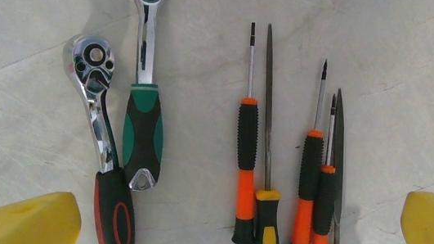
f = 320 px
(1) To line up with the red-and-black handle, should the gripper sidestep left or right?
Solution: left
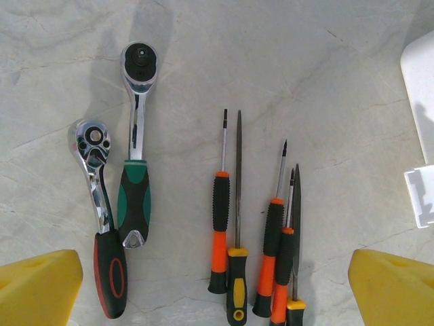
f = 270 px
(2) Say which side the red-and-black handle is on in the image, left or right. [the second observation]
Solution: left
